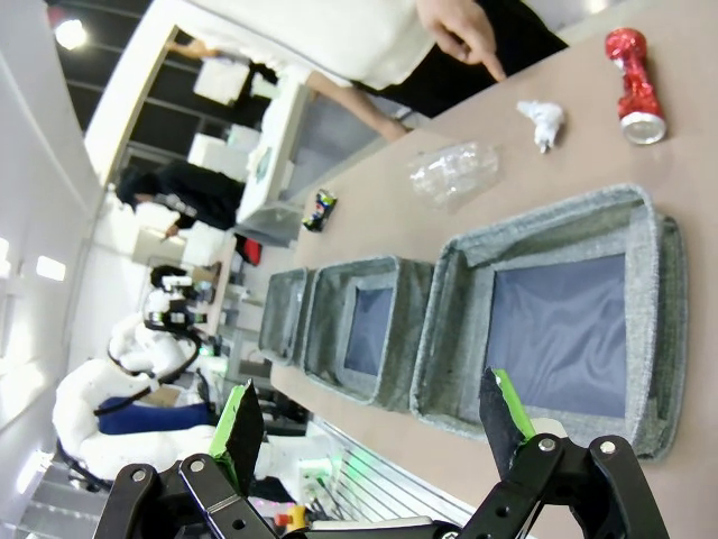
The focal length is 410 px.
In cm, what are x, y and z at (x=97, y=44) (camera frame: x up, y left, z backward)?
(262.2, 288.9, -338.5)

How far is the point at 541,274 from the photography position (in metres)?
0.426

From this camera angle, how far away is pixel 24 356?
2.751 m

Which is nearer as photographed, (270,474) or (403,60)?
(403,60)

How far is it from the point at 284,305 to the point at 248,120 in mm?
3924

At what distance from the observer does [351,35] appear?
617mm

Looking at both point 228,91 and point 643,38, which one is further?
point 228,91

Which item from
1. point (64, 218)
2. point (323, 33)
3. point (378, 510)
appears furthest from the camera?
point (64, 218)

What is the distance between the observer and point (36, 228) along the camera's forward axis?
9.099ft

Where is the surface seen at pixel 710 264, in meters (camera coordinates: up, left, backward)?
(0.013, -0.303, -0.257)

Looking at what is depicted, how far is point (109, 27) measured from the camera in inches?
132.87

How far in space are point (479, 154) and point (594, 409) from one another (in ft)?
1.193

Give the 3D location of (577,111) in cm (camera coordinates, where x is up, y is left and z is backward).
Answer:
(20.6, -27.2, -42.5)

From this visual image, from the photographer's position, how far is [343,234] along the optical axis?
0.963 metres

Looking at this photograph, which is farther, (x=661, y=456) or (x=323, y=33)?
(x=323, y=33)

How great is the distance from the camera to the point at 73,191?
3.463m

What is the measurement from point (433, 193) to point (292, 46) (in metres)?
0.374

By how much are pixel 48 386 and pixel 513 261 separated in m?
4.700

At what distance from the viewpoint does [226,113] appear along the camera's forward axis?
4.266 meters

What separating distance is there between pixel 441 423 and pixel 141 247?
4.606 meters

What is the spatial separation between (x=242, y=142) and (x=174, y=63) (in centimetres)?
132.4

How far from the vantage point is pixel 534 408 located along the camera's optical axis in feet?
1.283

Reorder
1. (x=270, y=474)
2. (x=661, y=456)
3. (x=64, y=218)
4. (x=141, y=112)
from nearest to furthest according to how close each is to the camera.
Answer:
(x=661, y=456) < (x=270, y=474) < (x=64, y=218) < (x=141, y=112)
